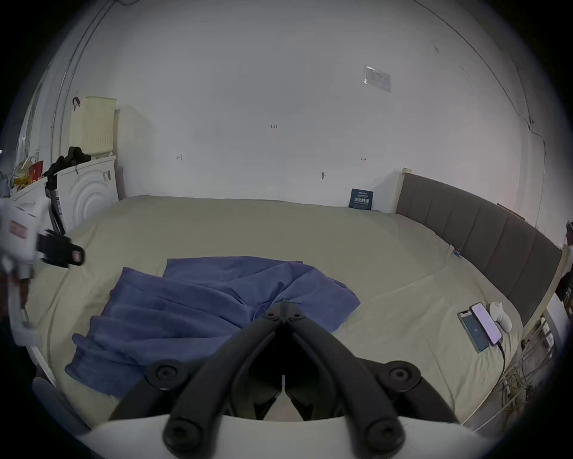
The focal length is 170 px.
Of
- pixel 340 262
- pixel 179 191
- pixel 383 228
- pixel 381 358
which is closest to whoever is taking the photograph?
pixel 381 358

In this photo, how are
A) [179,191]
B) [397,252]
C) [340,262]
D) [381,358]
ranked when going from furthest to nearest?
1. [179,191]
2. [397,252]
3. [340,262]
4. [381,358]

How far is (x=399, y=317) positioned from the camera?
289mm

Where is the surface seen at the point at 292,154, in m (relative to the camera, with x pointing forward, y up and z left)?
(0.986, 0.469, -0.039)

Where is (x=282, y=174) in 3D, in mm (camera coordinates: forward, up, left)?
(1036, 348, 28)

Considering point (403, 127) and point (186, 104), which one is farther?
point (403, 127)

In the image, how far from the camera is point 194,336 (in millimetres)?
193

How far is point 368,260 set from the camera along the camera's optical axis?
1.587ft

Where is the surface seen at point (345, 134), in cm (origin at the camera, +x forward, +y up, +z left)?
(93.7, 61.4, -37.9)

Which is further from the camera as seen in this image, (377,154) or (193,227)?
(377,154)

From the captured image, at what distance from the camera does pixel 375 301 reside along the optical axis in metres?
0.34

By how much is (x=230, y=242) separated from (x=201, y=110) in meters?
0.94

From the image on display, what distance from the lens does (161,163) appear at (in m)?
0.94

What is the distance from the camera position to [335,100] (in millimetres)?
842

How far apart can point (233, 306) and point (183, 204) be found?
818mm

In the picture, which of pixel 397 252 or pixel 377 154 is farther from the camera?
pixel 377 154

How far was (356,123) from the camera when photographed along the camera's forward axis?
2.971 feet

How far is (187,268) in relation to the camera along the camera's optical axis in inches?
13.91

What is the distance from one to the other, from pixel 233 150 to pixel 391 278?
1043 millimetres

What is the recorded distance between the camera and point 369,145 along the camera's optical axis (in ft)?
3.17

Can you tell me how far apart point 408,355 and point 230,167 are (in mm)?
1169

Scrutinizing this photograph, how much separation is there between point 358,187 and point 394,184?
307mm

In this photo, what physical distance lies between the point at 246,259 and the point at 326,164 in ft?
2.84
